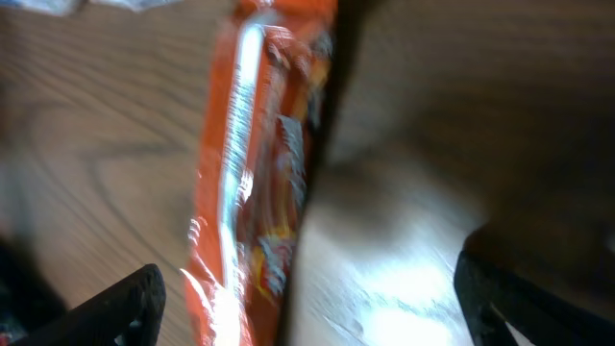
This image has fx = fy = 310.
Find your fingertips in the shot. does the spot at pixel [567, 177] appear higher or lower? higher
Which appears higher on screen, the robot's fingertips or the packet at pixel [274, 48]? the packet at pixel [274, 48]
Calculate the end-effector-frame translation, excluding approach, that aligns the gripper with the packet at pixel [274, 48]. 0.01 meters to the left, 0.07 meters up
